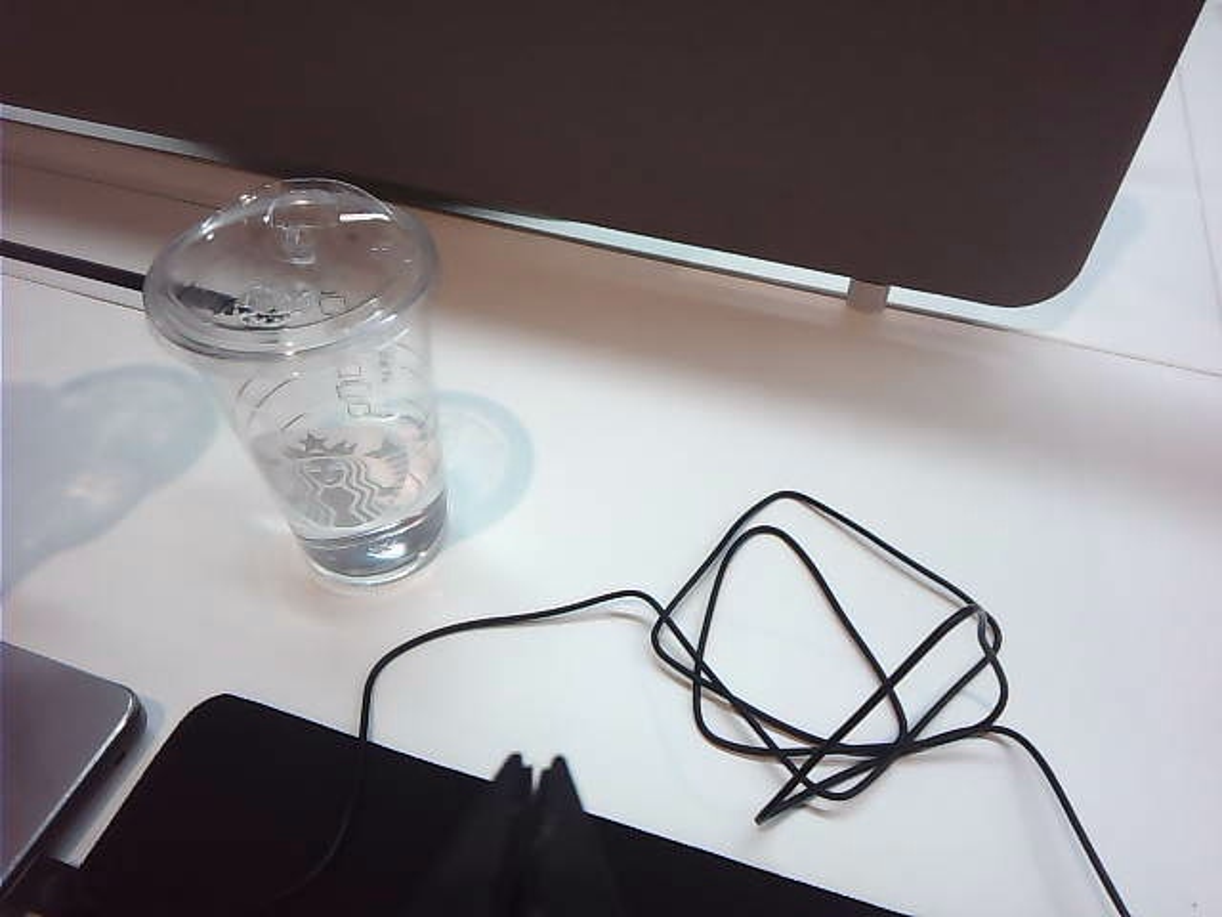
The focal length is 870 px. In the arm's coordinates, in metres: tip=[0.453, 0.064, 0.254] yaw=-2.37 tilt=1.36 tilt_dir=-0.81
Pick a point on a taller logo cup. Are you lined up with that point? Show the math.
Taller logo cup: at (325, 383)
Going straight down, the gripper lands: below the picture
Gap right in the picture: about -0.089 m
Gap up in the picture: about 0.179 m
Picture right, in the arm's axes = (cos(yaw), sin(yaw)) = (cos(-2.37), sin(-2.37)) = (-0.717, -0.697)
Picture up, in the arm's axes = (-sin(yaw), cos(yaw)) = (0.697, -0.717)
Move = gap right * picture right + gap up * picture up = -0.089 * (-0.717, -0.697) + 0.179 * (0.697, -0.717) = (0.189, -0.066) m
New position = tip + move = (0.453, 0.064) + (0.189, -0.066) = (0.642, -0.002) m
Length of the move = sqrt(0.189^2 + (-0.066)^2) = 0.200 m
Lined up (within 0.02 m)? 0.200 >= 0.02, so no
